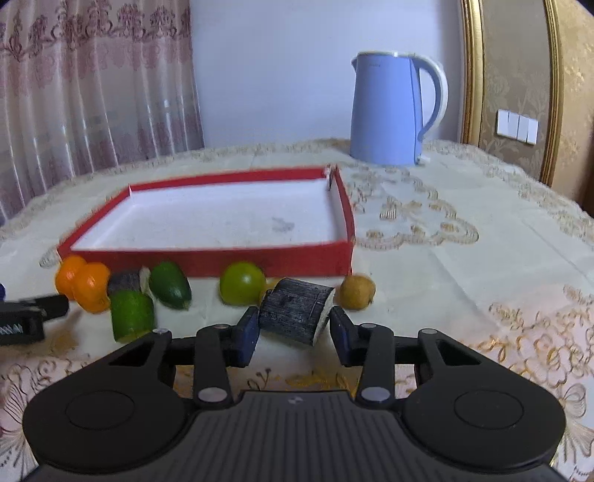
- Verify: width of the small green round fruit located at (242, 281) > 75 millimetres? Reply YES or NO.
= NO
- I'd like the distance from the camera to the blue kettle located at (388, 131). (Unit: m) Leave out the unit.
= 0.466
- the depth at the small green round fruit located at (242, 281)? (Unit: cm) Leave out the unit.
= 19.2
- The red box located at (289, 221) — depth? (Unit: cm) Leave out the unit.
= 31.0
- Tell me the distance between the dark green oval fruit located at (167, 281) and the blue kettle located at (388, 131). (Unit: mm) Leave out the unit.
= 454
